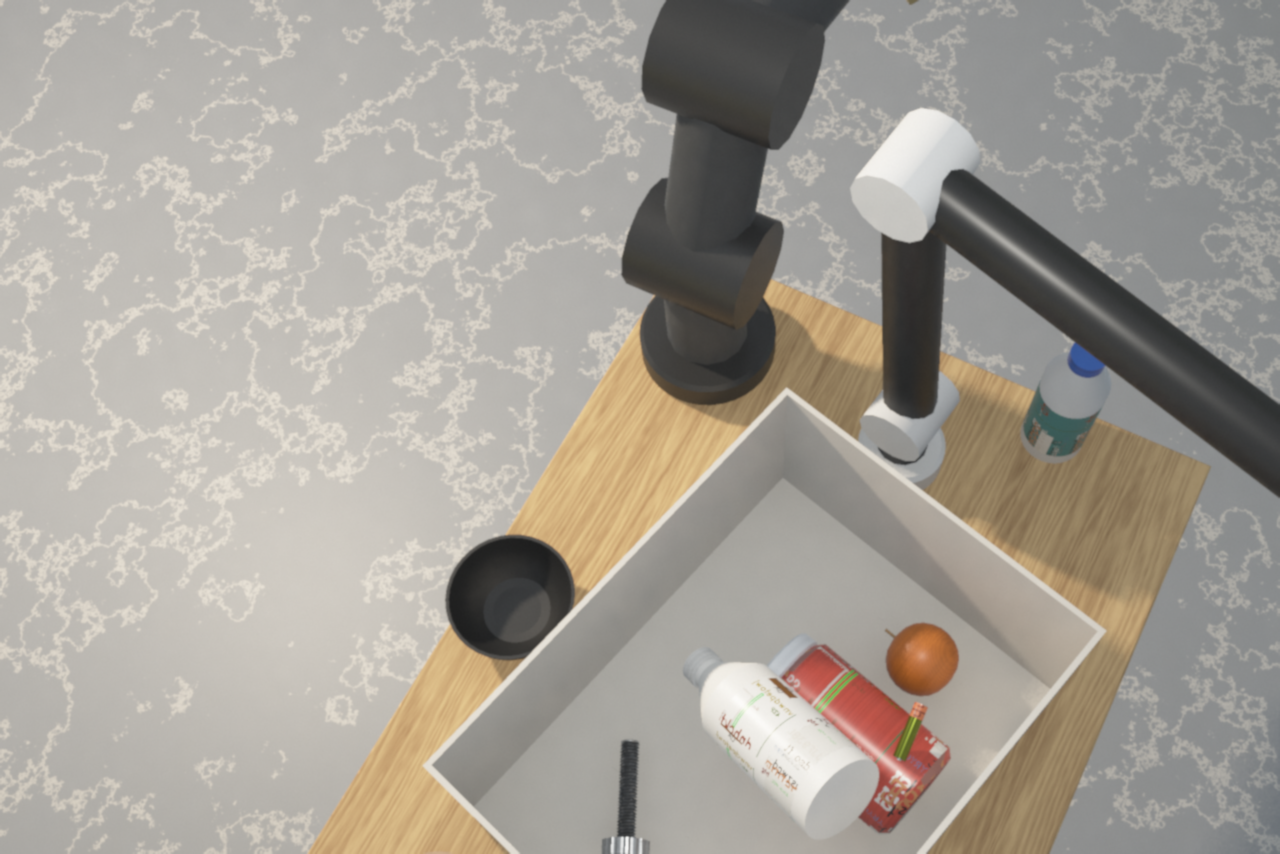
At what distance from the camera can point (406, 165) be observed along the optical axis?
230.3cm

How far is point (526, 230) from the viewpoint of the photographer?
223.1 cm

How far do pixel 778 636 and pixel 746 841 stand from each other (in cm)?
17.2

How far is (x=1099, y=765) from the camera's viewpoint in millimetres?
1807

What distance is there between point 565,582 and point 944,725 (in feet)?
1.110

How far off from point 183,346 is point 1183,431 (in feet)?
5.018

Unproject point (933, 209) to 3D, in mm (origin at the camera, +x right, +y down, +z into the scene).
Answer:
(184, -136, 863)

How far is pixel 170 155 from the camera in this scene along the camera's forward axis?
234.8 cm

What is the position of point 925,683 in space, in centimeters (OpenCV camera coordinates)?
(22.9, 20.6, 110.4)

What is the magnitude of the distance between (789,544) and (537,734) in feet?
0.896

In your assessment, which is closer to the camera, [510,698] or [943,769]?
[510,698]

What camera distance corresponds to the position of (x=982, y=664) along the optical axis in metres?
1.154

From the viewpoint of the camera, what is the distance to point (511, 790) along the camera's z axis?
1138 mm

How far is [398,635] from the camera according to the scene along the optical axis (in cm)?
195.3

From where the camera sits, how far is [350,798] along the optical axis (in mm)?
1148

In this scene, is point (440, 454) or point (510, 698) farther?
point (440, 454)
